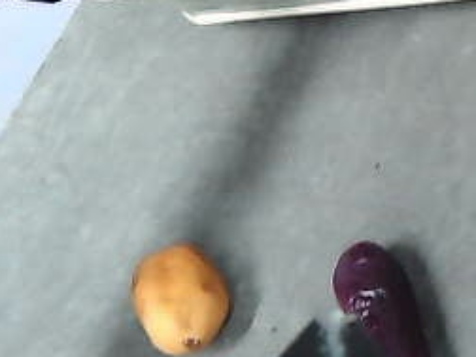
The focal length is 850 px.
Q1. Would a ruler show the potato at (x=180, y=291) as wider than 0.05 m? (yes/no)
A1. yes

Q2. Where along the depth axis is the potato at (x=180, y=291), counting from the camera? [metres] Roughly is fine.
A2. 0.59 m

